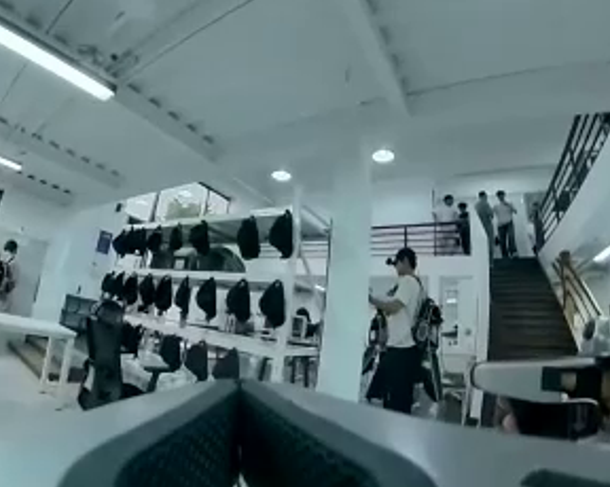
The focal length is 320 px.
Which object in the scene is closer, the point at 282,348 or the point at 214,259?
the point at 282,348

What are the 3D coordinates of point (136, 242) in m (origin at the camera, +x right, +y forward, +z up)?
(-1.452, 2.509, -0.001)

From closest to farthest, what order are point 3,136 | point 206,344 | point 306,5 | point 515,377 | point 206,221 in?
1. point 515,377
2. point 306,5
3. point 206,344
4. point 206,221
5. point 3,136

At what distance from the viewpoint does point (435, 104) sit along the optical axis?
85.94 inches

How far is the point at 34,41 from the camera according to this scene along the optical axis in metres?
1.24

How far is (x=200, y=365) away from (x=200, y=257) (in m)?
0.84

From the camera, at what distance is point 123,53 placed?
1838mm

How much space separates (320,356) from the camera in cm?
205.3

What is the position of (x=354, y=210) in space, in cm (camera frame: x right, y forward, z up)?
(35.9, 231.0, 23.3)

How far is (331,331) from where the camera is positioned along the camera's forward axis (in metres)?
2.10

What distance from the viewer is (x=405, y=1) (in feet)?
5.00

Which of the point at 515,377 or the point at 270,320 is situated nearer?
the point at 515,377

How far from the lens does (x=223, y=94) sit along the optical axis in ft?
7.78

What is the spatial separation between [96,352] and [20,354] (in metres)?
2.72

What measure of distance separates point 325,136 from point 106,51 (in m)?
1.83

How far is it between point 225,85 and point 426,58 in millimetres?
1476

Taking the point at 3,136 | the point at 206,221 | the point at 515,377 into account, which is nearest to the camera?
the point at 515,377

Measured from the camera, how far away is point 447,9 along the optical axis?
1.55 m

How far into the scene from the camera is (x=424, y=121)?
7.325 feet

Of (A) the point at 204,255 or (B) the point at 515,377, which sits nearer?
(B) the point at 515,377

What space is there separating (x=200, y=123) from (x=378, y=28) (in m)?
1.84

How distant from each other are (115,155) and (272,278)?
2.89 m

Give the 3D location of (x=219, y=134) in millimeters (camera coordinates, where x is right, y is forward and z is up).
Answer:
(-822, 2957, 1087)
